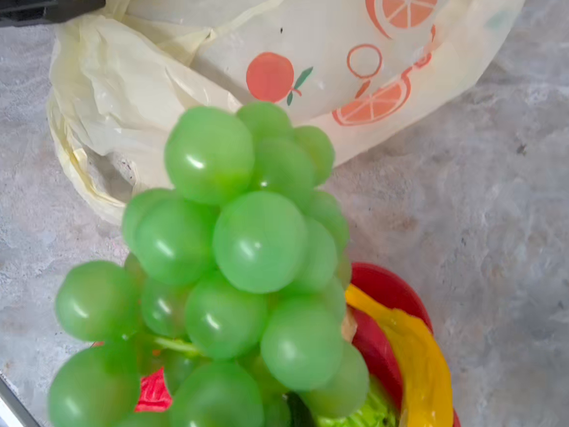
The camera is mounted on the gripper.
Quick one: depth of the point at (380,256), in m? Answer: Looking through the camera, the point at (380,256) is about 0.285 meters away.
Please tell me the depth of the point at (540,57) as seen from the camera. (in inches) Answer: Seen from the camera, the point at (540,57) lies at a depth of 12.4 inches.
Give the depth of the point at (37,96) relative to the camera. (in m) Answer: Looking through the camera, the point at (37,96) is about 0.294 meters away.
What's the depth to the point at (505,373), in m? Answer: The point at (505,373) has a depth from the camera of 0.276 meters.
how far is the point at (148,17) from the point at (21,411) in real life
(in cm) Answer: Between the point at (21,411) and the point at (148,17), the distance is 34.3 centimeters.
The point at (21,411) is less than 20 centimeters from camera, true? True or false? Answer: False.
